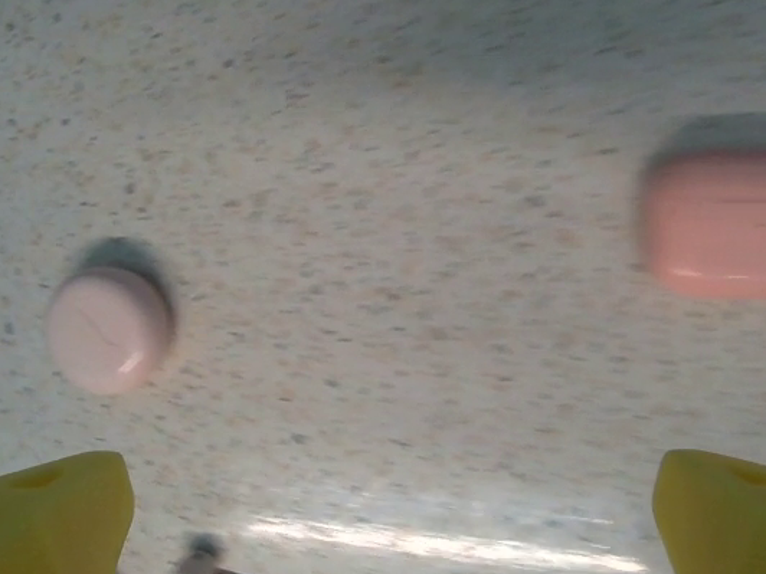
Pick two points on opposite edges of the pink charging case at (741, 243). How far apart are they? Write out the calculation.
Physical span: about 4.2 cm
Opposite edges: (741, 151), (741, 298)
Span in pixels = 298 - 151 = 147 px
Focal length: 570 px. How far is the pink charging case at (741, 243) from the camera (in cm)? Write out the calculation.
Distance from the camera = focal length * physical span / span in pixels = 570 * 4.2 / 147 = 16.3 cm
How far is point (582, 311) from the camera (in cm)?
18.9
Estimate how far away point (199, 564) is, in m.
0.222
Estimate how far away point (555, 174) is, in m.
0.187
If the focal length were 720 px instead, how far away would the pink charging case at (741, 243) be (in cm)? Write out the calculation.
Distance from the camera = focal length * physical span / span in pixels = 720 * 4.2 / 147 = 20.6 cm
